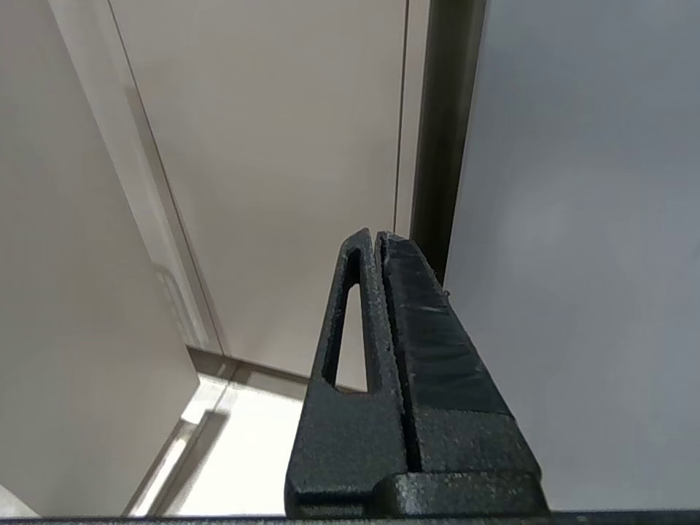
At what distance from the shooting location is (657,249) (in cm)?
37.7

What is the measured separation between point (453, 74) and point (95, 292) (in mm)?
468

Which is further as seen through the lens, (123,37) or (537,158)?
(123,37)

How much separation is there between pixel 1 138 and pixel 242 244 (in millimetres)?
310

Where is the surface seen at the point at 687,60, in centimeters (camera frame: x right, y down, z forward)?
(20.2, -12.1, 28.6)

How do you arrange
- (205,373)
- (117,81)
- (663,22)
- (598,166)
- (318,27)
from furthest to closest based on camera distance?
1. (205,373)
2. (117,81)
3. (318,27)
4. (598,166)
5. (663,22)

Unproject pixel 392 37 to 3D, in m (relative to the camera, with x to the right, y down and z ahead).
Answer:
(0.037, -0.203, 0.427)

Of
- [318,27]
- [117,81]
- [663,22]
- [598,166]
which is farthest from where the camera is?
[117,81]

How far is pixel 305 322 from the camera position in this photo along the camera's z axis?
0.734 m

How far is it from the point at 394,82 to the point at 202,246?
1.251ft

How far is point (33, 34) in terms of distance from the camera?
0.416 metres

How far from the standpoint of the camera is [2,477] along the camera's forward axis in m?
0.478

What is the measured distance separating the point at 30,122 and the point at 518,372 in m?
0.555

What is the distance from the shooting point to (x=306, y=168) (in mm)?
546

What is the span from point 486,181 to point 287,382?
667 millimetres

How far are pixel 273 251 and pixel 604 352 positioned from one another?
41.6 cm

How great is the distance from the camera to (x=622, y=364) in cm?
46.7

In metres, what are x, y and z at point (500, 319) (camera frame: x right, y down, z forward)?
(0.152, 0.059, 0.484)

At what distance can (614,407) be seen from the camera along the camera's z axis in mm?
510

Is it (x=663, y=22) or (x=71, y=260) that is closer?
(x=663, y=22)

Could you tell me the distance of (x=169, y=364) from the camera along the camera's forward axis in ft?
2.414

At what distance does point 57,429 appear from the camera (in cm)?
54.0

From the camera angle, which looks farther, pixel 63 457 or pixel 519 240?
pixel 63 457
